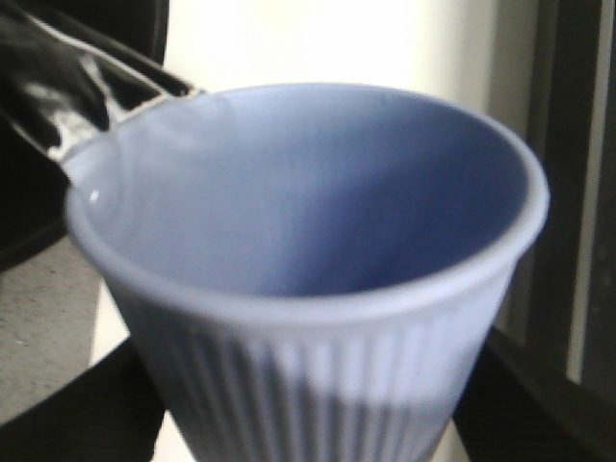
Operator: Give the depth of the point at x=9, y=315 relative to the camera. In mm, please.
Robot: 296
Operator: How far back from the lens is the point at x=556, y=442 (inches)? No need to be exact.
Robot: 3
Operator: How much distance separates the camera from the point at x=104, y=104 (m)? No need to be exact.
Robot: 0.12
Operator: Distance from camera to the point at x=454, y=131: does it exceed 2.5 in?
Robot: Yes.
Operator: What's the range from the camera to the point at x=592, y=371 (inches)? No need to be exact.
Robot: 12
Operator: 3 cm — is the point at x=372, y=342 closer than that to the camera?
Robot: No.
